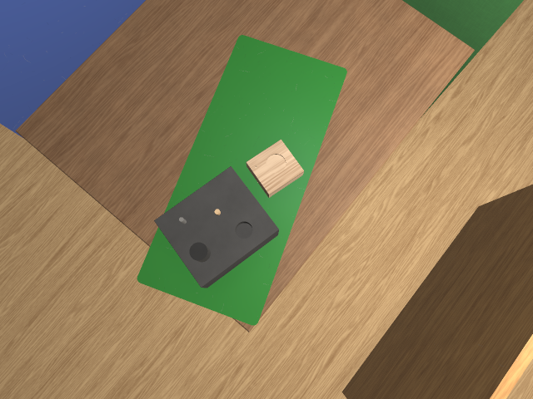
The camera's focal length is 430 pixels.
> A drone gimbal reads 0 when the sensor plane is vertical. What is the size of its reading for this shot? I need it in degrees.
78 deg
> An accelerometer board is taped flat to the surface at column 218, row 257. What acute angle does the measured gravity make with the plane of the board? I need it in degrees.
90 deg
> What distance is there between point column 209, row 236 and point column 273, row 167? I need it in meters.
0.186 m
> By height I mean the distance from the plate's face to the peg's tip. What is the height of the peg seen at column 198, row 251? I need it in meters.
0.038 m
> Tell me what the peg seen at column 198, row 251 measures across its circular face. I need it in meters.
0.030 m
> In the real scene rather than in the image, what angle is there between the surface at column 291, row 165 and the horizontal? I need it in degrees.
0 deg
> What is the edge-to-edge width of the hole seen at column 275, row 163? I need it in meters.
0.039 m
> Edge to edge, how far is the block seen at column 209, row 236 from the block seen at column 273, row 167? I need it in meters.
0.030 m
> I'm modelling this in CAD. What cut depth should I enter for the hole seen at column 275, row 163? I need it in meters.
0.004 m
